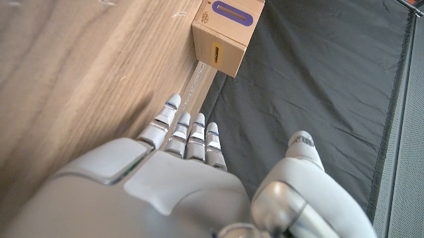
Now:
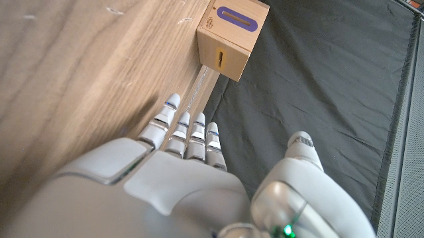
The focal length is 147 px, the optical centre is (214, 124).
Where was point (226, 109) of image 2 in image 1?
[224, 106]
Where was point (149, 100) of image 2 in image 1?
[144, 96]
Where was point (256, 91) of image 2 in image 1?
[254, 88]
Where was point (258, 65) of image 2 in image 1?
[255, 62]
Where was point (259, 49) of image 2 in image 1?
[256, 46]
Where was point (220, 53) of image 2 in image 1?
[216, 48]
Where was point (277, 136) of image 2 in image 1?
[275, 133]
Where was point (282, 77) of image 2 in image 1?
[279, 74]
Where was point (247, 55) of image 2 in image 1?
[243, 50]
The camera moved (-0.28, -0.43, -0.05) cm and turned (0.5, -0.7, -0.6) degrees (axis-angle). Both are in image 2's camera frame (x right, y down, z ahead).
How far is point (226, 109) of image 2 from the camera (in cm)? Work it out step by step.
In image 1: (224, 106)
Lens distortion: small
Corrected for the turn = (224, 106) rotated by (-0.5, 0.7, 0.6) degrees = (226, 107)
Shift in y = 107 − 109 = -2 px, too small to triangulate
Depth by eye ≈ 65.7 cm
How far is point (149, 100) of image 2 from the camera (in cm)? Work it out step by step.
In image 1: (144, 96)
Lens distortion: small
Corrected for the turn = (144, 96) rotated by (-0.5, 0.7, 0.6) degrees = (147, 97)
Shift in y = 97 − 100 = -3 px, too small to triangulate
Depth by eye ≈ 17.7 cm
